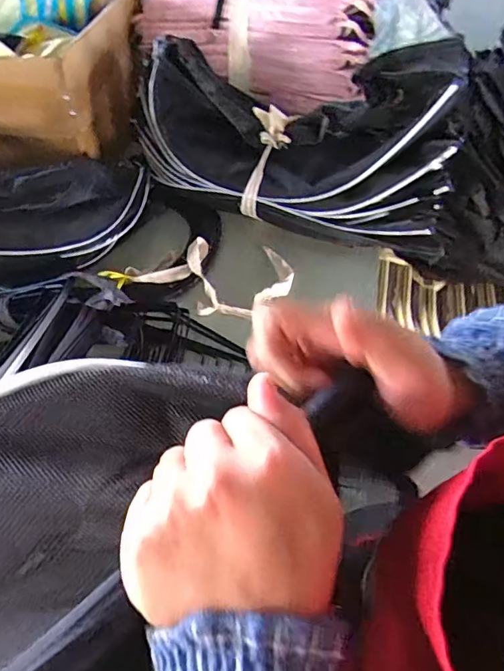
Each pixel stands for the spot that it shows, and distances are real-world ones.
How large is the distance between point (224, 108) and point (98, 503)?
0.840 metres

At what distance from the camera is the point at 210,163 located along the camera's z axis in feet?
3.032

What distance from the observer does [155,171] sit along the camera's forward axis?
3.293ft

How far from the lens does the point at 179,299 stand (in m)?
0.889

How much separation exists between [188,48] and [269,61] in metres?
0.234

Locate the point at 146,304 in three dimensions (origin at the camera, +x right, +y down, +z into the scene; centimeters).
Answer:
(-19.6, -5.6, 87.1)

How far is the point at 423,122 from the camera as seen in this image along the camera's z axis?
2.495 feet

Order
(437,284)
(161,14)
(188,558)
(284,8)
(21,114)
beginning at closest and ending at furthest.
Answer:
(188,558) < (21,114) < (284,8) < (161,14) < (437,284)

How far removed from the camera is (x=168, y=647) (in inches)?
7.55

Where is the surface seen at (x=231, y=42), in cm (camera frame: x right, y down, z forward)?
(-5.0, -67.8, 110.3)

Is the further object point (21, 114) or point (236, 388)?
point (21, 114)

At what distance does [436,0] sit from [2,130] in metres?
1.905

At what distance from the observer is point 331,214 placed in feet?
2.948

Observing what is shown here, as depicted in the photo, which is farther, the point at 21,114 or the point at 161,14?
the point at 161,14

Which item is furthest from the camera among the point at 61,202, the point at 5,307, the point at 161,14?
the point at 161,14

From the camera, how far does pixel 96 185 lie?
86.7cm

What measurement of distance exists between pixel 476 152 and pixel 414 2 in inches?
41.63

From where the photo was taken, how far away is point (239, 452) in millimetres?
204

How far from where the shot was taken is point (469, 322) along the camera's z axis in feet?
1.123

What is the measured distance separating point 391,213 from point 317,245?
14.9 cm

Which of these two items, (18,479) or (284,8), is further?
(284,8)

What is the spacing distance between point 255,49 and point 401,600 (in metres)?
1.151

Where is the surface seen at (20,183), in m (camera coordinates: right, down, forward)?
(-0.410, -0.268, 0.814)
